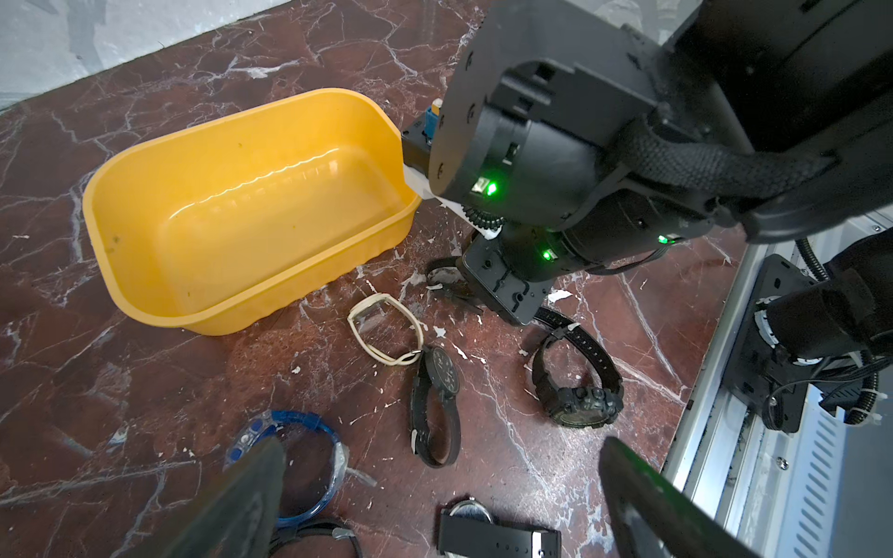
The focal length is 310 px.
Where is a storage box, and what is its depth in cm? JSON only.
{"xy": [216, 145], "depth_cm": 28.5}
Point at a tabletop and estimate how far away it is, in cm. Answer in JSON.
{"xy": [144, 386], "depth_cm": 24.4}
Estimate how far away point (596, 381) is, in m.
0.299
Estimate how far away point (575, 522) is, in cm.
24.8
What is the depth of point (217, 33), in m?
0.421
